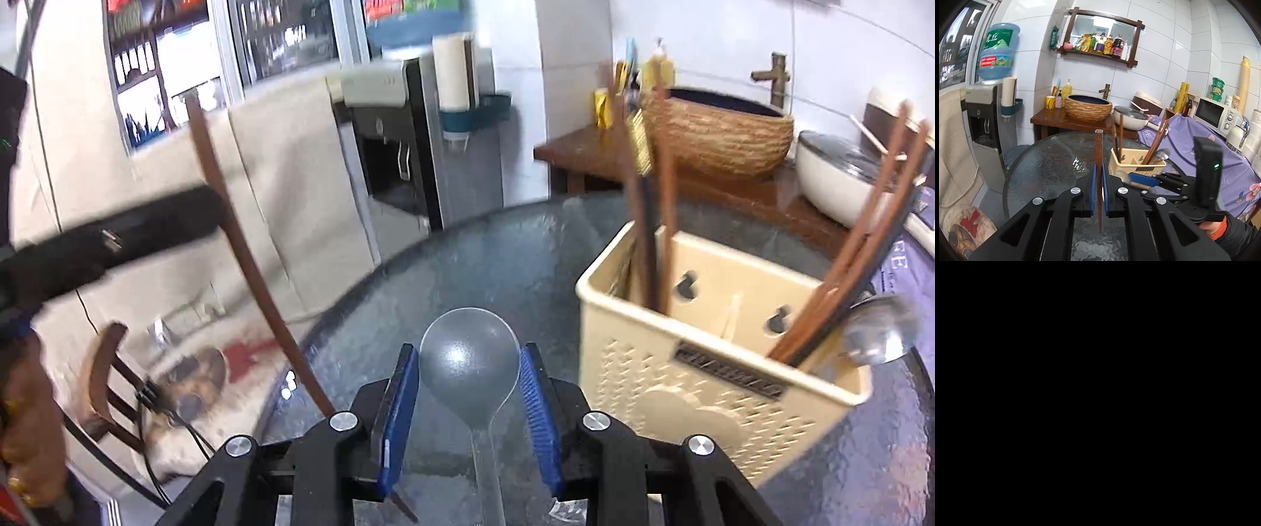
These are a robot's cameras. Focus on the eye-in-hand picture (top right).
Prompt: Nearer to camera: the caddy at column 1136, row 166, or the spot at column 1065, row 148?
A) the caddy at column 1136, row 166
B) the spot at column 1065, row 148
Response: A) the caddy at column 1136, row 166

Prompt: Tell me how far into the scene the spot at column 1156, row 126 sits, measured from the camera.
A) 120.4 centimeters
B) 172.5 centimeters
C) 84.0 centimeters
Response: C) 84.0 centimeters

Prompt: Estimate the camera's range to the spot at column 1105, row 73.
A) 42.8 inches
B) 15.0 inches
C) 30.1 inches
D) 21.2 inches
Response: A) 42.8 inches

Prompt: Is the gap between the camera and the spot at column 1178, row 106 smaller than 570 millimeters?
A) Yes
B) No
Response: B) No

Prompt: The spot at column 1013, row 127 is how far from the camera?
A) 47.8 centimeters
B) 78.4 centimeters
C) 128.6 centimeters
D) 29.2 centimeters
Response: B) 78.4 centimeters

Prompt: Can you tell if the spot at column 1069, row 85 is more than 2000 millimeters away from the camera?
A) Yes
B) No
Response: B) No

